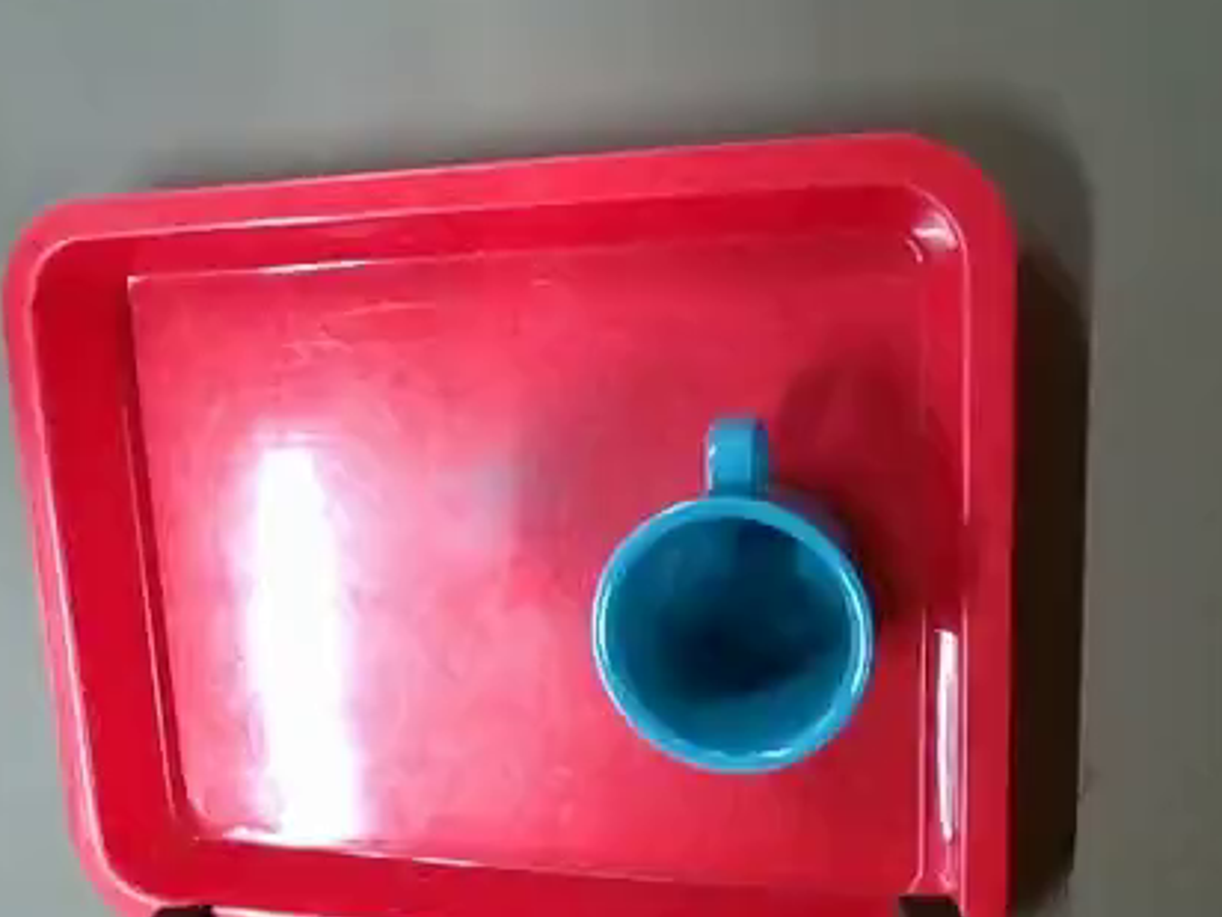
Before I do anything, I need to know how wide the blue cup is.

About 7.6 cm.

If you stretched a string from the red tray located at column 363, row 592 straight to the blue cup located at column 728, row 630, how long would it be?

13.3 cm

